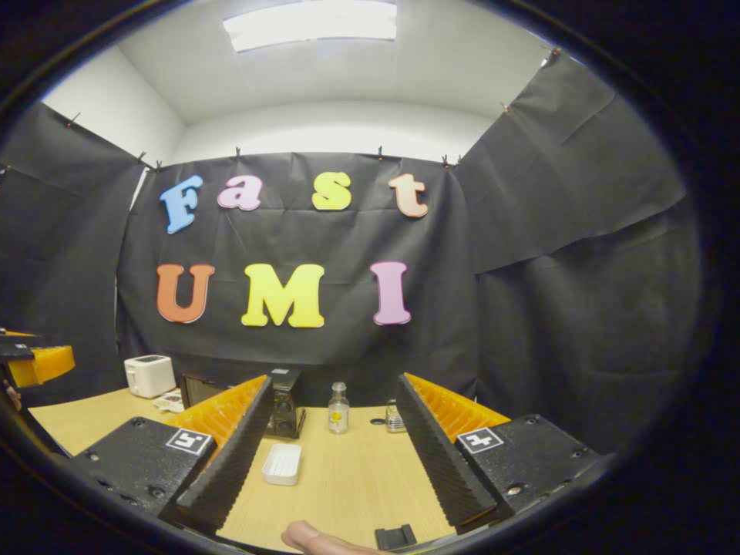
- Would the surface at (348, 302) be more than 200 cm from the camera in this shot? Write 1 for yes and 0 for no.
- 0
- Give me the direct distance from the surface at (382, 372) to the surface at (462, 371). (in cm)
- Roughly 37.9 cm in a straight line.
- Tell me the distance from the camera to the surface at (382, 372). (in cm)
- Close to 97.0 cm.
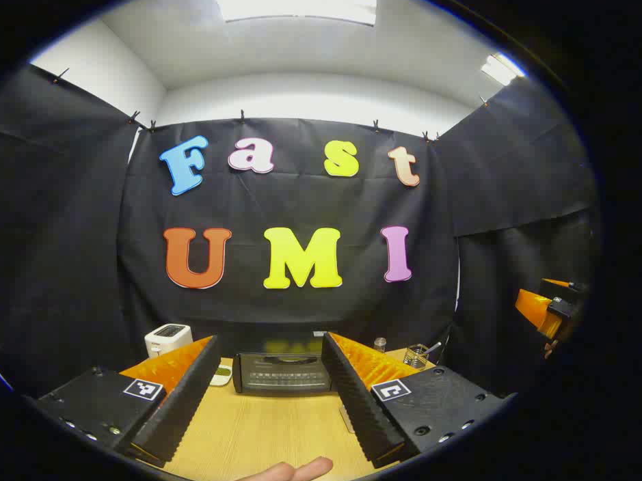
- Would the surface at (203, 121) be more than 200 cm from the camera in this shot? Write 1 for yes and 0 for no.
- 0
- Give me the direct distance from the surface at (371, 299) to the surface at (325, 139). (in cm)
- Roughly 92.1 cm in a straight line.
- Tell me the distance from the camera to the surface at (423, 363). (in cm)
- Close to 57.7 cm.
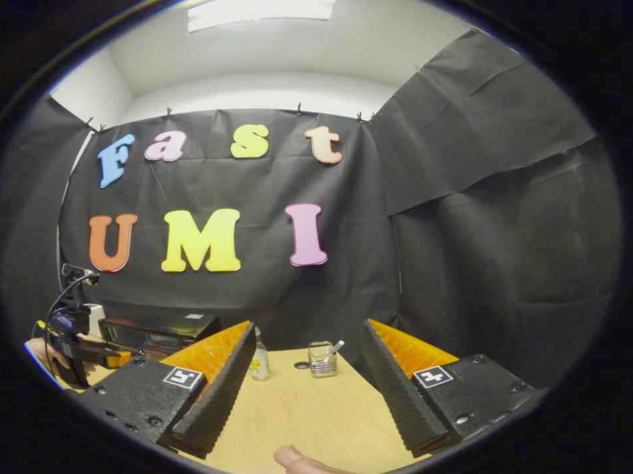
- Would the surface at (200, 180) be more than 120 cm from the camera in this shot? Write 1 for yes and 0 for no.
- 0
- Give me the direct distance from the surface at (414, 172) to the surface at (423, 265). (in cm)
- Roughly 44.1 cm in a straight line.
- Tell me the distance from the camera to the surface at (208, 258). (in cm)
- Close to 78.1 cm.
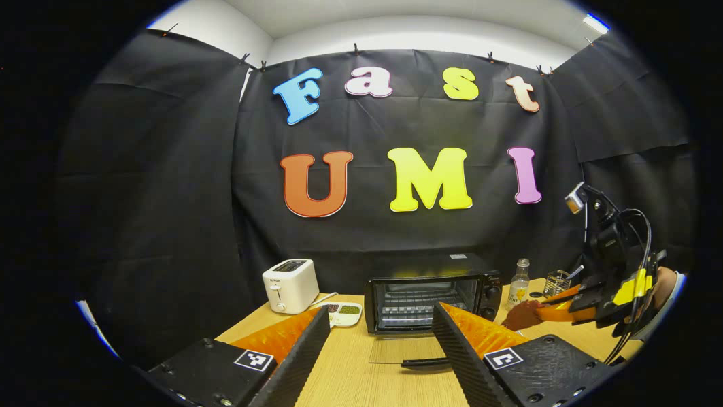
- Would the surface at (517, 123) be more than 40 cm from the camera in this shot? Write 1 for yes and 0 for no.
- 1
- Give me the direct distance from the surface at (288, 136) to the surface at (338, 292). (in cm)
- Roughly 78.1 cm in a straight line.
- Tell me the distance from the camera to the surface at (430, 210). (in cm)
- Close to 79.7 cm.
